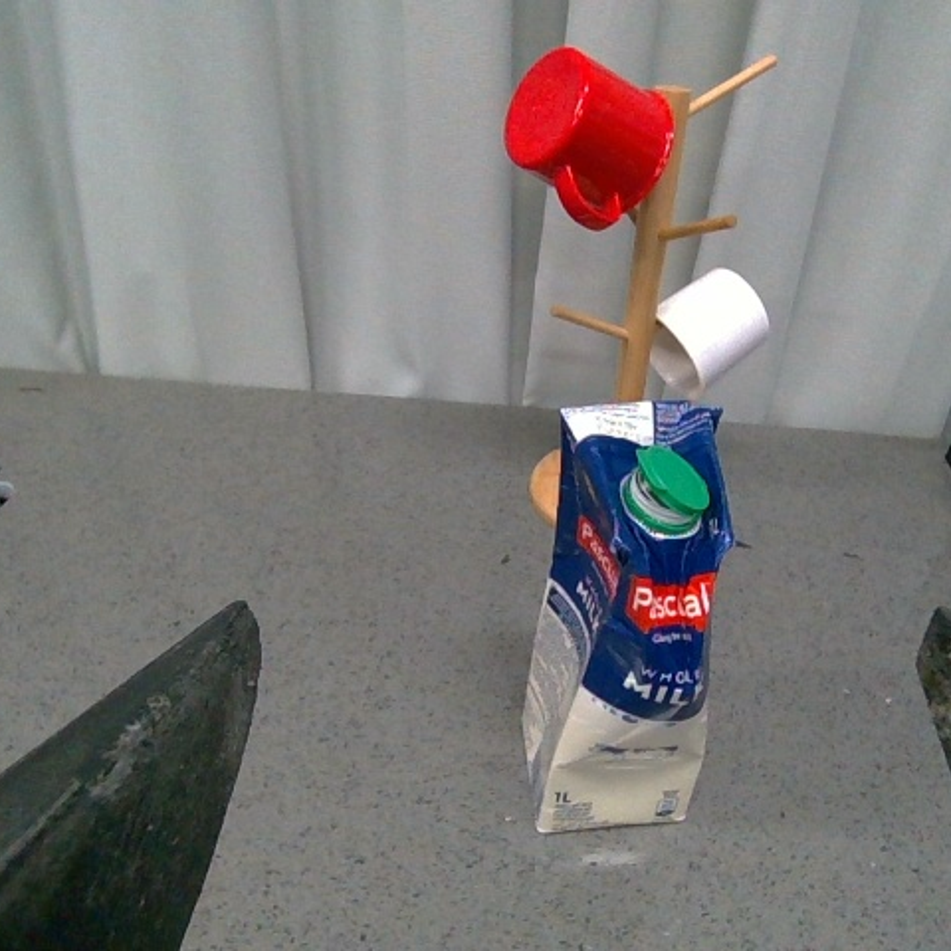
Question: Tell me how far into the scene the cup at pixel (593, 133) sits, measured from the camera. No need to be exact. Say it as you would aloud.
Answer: Forty-one centimetres

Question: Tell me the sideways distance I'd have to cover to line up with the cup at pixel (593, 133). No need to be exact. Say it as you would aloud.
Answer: Three centimetres to the right

